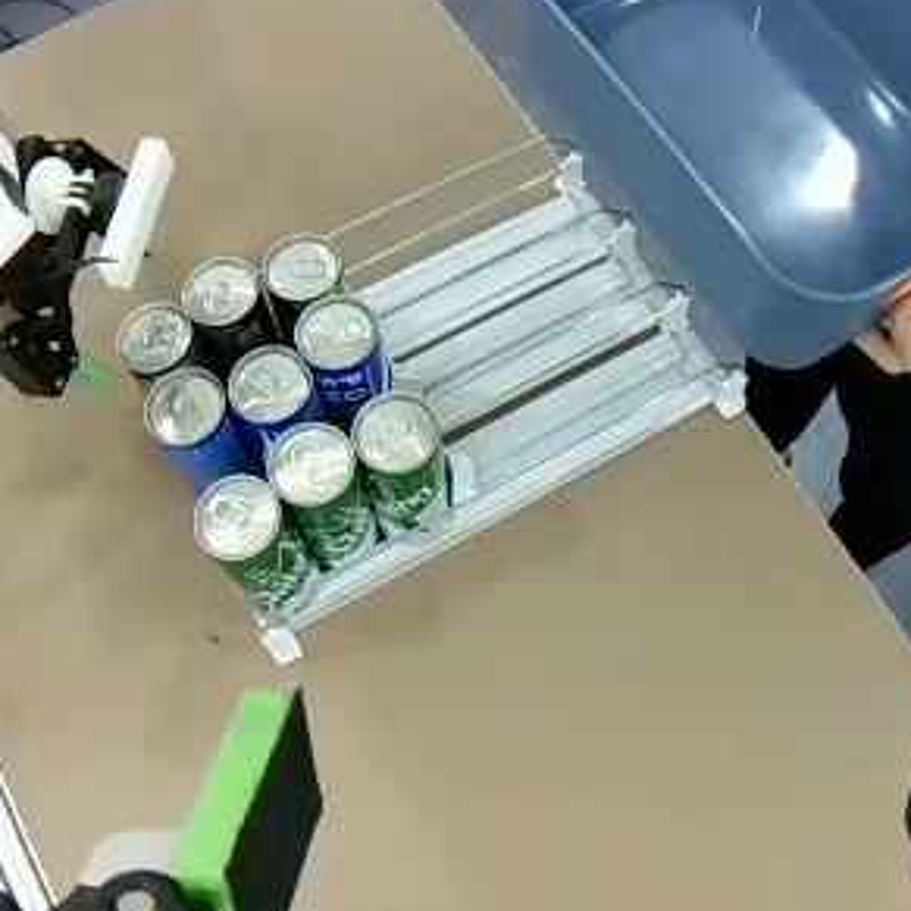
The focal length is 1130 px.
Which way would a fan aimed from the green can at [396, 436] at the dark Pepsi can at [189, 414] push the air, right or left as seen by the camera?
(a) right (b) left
(b)
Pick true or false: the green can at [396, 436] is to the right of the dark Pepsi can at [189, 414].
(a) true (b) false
(a)
